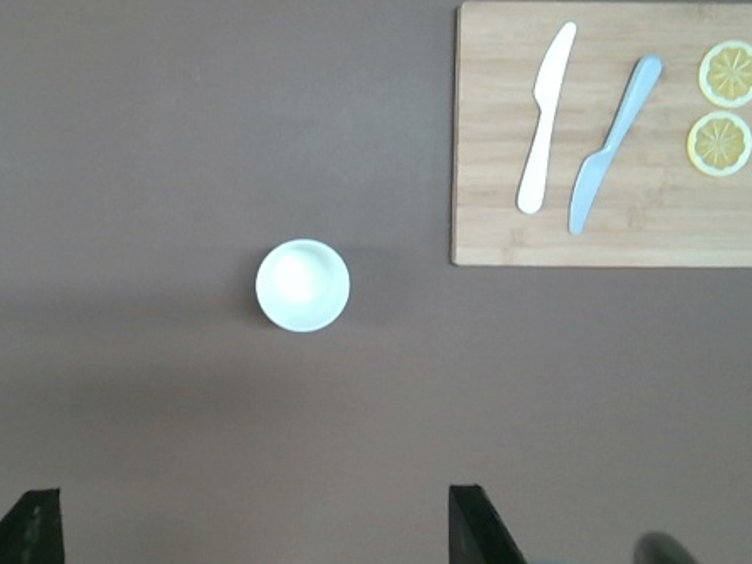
By my estimate, the board is 59.9 centimetres from the camera.
The 3D distance between the cup located at x=302, y=287 and the board located at x=637, y=132 comes to 33.9 centimetres.
Measured across, the cup comes to 8.4 centimetres.
